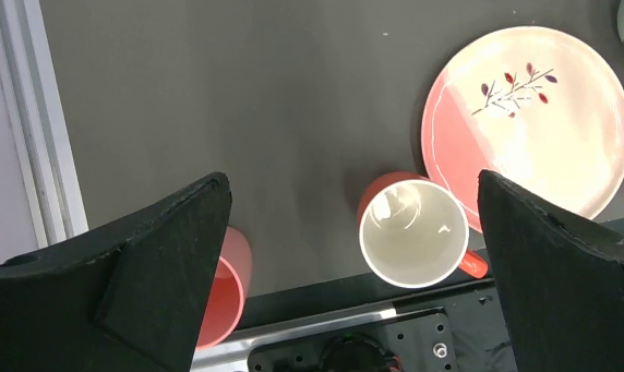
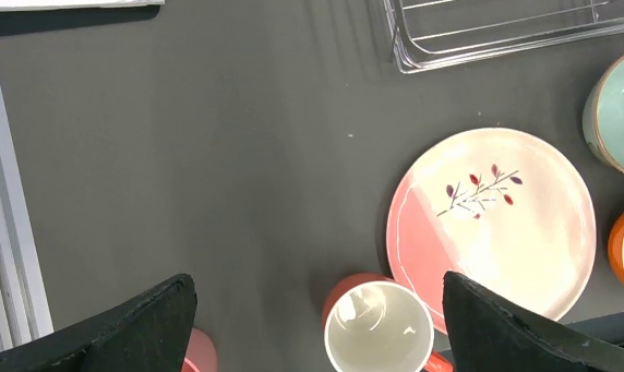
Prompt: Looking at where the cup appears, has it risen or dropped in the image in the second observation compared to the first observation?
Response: Dropped.

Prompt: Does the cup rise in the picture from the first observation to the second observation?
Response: No.

